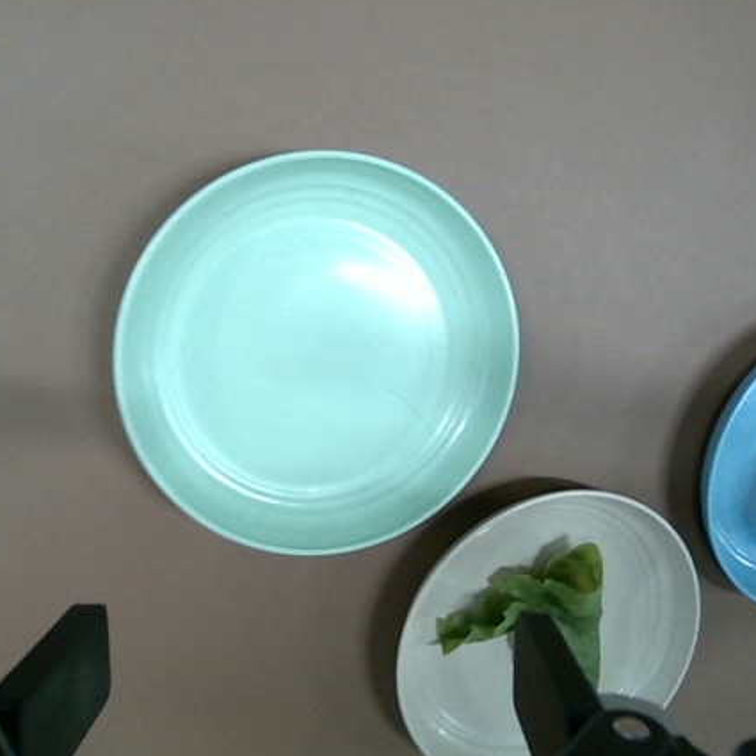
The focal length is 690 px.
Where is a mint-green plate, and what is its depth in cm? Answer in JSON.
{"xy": [317, 338], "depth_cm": 35.2}
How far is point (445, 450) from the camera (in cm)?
37.4
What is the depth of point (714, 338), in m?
0.415
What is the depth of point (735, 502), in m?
0.442
